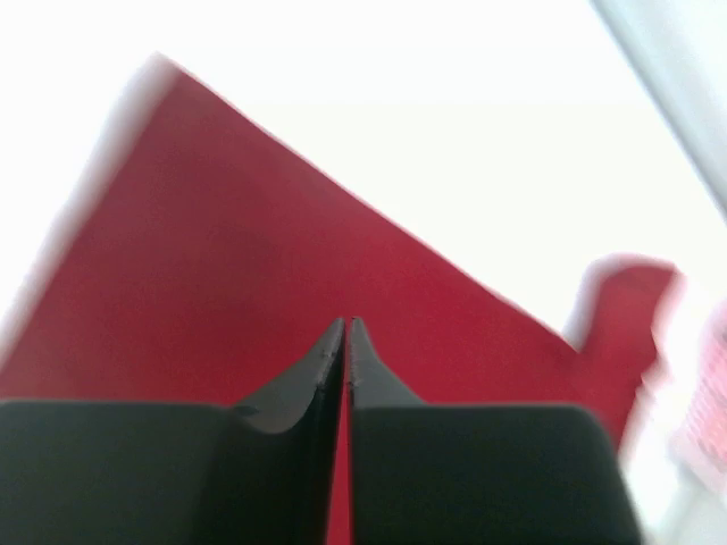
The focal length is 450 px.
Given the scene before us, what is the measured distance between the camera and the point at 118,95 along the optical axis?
0.588 feet

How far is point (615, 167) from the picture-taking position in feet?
1.200

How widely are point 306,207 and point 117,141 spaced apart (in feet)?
0.296

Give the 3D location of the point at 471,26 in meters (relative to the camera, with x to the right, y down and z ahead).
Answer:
(0.063, -0.145, 0.257)

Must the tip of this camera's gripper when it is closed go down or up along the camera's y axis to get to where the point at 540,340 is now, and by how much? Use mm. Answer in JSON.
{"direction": "down", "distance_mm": 37}

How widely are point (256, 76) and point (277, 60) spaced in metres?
0.013

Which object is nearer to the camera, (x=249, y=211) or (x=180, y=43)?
(x=180, y=43)

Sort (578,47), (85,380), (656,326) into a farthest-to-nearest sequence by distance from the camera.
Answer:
(656,326), (578,47), (85,380)

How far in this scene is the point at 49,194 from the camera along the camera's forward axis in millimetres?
176

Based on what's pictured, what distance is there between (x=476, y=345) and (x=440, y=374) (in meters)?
0.037

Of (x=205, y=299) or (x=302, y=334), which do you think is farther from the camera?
(x=302, y=334)

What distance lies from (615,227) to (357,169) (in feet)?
0.882

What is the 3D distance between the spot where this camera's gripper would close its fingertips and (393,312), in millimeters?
137

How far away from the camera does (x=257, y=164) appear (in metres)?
0.215

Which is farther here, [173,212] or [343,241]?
[343,241]

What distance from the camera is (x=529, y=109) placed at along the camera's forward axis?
0.979 feet

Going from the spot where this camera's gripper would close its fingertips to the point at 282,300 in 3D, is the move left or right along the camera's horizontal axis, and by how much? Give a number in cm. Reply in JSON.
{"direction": "left", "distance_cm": 3.8}

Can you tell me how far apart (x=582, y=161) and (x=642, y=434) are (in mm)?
392

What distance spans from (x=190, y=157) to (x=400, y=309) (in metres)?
0.153

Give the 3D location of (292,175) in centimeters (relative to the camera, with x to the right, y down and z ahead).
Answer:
(-3.6, -5.1, 22.5)

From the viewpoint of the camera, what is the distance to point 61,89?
170mm

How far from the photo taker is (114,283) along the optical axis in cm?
19.7

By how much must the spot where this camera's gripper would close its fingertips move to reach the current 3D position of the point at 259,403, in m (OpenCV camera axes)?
(-0.013, 0.006, -0.070)

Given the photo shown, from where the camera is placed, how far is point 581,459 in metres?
0.032

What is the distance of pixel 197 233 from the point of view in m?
0.209

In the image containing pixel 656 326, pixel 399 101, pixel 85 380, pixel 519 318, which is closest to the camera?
pixel 85 380

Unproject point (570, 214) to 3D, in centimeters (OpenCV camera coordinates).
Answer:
(16.4, -5.0, 35.1)
